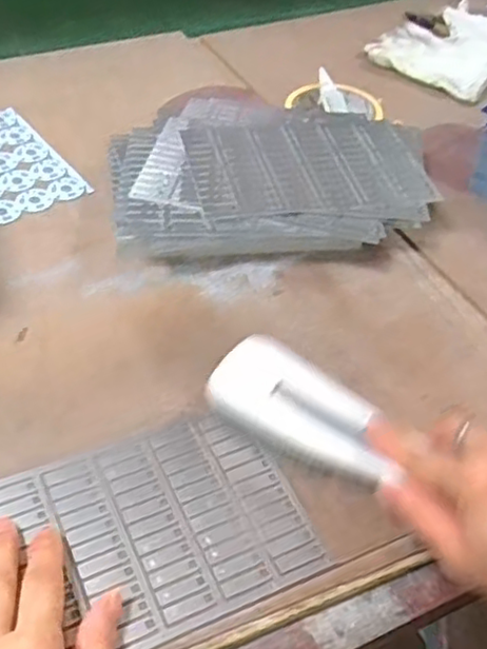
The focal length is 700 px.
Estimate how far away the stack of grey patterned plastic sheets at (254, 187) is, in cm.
58.6
